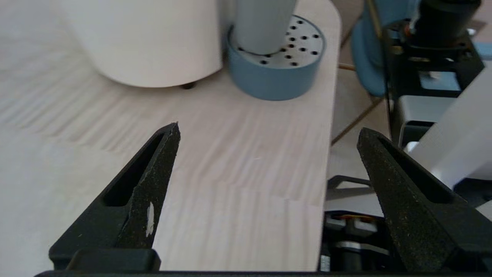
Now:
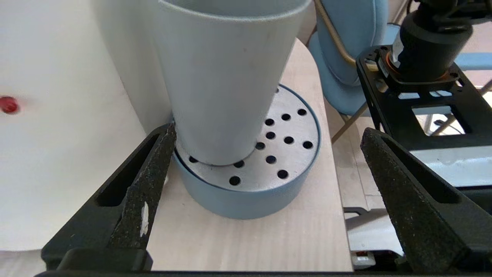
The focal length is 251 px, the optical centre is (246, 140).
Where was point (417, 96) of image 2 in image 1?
[425, 60]
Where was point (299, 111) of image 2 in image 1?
[314, 35]
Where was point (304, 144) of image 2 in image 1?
[312, 52]
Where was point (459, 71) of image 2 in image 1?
[469, 43]
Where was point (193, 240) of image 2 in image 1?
[231, 104]
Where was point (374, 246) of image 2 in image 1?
[377, 212]
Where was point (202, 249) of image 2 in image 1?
[236, 110]
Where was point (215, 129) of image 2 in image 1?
[258, 17]
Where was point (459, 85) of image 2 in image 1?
[468, 56]
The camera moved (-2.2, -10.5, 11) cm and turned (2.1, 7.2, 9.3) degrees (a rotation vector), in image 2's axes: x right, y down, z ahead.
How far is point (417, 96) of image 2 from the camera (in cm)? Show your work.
Same point in image 1: (425, 60)
Lens distortion: small
Corrected for the turn = (425, 60) rotated by (-2.1, -7.2, -9.3) degrees = (367, 52)
Disparity in x = 367 - 417 = -50 px
Pixels from centre = 367 - 246 = 121 px
Depth = (focal length · move right - pixels from centre · move ahead) / disparity = (251 · (-2.2) - 121 · 11) / (-50) = (-552.2 - 1331) / (-50) = -1883.2 / (-50) = 37.7 cm
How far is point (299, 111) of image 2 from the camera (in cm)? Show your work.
Same point in image 1: (314, 35)
Lens distortion: small
Corrected for the turn = (314, 35) rotated by (-2.1, -7.2, -9.3) degrees = (264, 41)
Disparity in y = 41 - 111 = -70 px
Pixels from centre = 41 - 140 = -99 px
Depth = (focal length · move down - pixels from centre · move ahead) / disparity = (251 · (-10.5) - (-99) · 11) / (-70) = (-2635.5 - (-1089)) / (-70) = -1546.5 / (-70) = 22.1 cm
